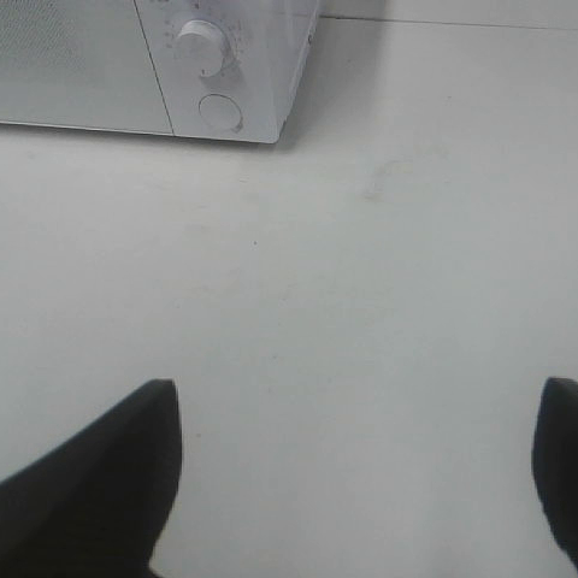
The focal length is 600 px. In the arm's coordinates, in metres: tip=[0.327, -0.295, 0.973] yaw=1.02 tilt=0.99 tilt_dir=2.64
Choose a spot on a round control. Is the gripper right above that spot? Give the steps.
Round control: at (201, 47)
Spot straight below the gripper: below the image
Offset right in the image: about -0.114 m
Offset up in the image: about 0.339 m
Image right, in the arm's axes = (cos(yaw), sin(yaw)) = (cos(1.02), sin(1.02)) = (0.523, 0.852)
Image up, in the arm's axes = (-sin(yaw), cos(yaw)) = (-0.852, 0.523)
Move = offset right * image right + offset up * image up = -0.114 * (0.523, 0.852) + 0.339 * (-0.852, 0.523) = (-0.348, 0.080) m
Target = tip + move = (0.327, -0.295) + (-0.348, 0.080) = (-0.021, -0.215) m
Length of the move = sqrt((-0.348)^2 + 0.080^2) = 0.357 m
Lined up (within 0.02 m)? 0.357 >= 0.02, so no
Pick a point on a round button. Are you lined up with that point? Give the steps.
Round button: at (223, 114)
Spot straight below the gripper: below the image
Offset right in the image: about -0.116 m
Offset up in the image: about 0.351 m
Image right, in the arm's axes = (cos(yaw), sin(yaw)) = (cos(1.02), sin(1.02)) = (0.523, 0.852)
Image up, in the arm's axes = (-sin(yaw), cos(yaw)) = (-0.852, 0.523)
Move = offset right * image right + offset up * image up = -0.116 * (0.523, 0.852) + 0.351 * (-0.852, 0.523) = (-0.360, 0.085) m
Target = tip + move = (0.327, -0.295) + (-0.360, 0.085) = (-0.033, -0.210) m
Length of the move = sqrt((-0.360)^2 + 0.085^2) = 0.370 m
Lined up (within 0.02 m)? 0.370 >= 0.02, so no
